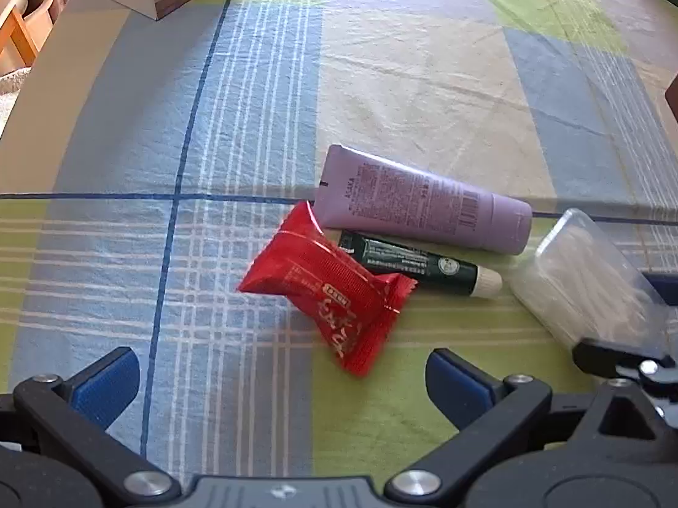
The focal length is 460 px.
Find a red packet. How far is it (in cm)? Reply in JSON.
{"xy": [354, 306], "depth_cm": 18.7}
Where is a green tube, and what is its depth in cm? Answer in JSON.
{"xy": [378, 256], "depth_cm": 21.7}
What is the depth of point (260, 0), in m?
0.32
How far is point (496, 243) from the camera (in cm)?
20.9
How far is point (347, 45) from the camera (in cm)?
29.2
